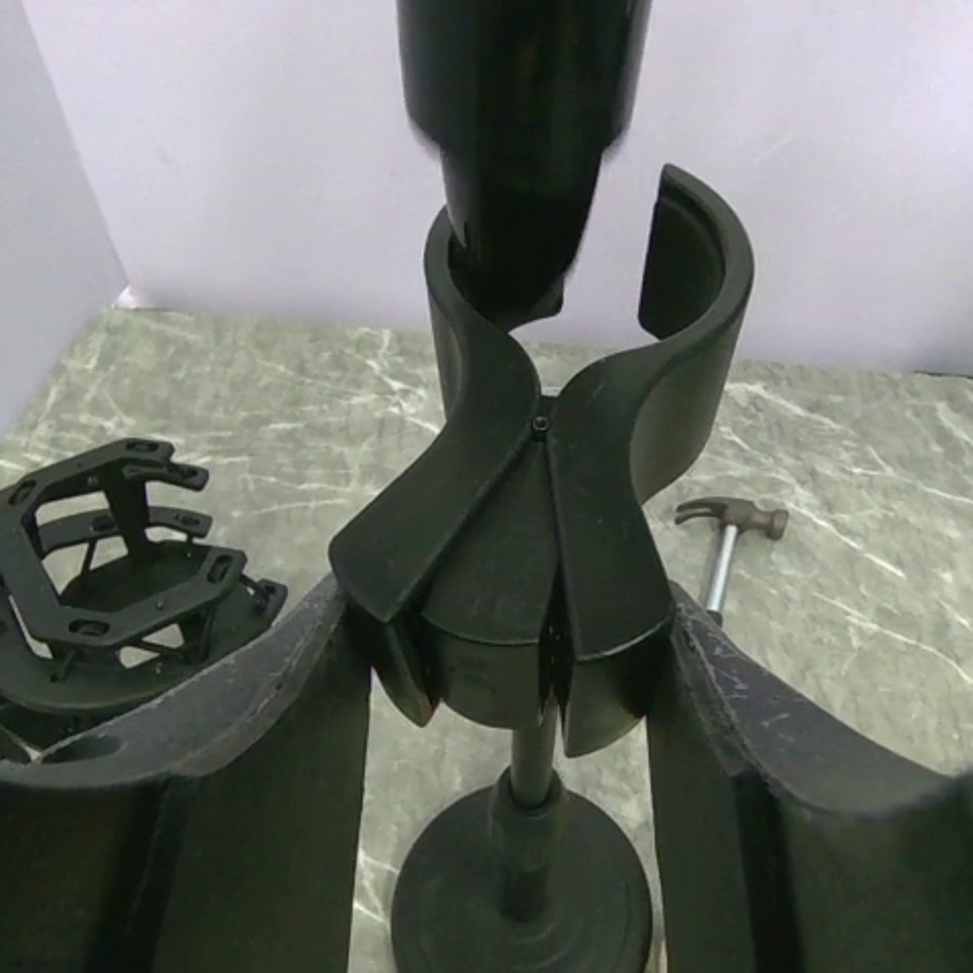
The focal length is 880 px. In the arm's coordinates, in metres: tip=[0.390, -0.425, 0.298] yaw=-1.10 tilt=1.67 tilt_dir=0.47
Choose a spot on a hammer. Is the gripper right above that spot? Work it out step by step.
Hammer: pixel (736, 515)
Going straight down, the gripper lands at: (523, 594)
Error right in the image ≈ 0.111 m
Error up in the image ≈ 0.261 m
Image right, in the arm's axes = (cos(yaw), sin(yaw)) = (cos(-1.10), sin(-1.10)) = (0.454, -0.891)
Image up, in the arm's axes = (-sin(yaw), cos(yaw)) = (0.891, 0.454)
Move = error right × image right + error up × image up = 0.111 × (0.454, -0.891) + 0.261 × (0.891, 0.454) = (0.283, 0.020) m
Target = tip + move = (0.390, -0.425) + (0.283, 0.020) = (0.673, -0.405) m
Distance to move = √(0.283² + 0.020²) = 0.284 m
Lined up (within 0.02 m)? 0.284 ≥ 0.02, so no
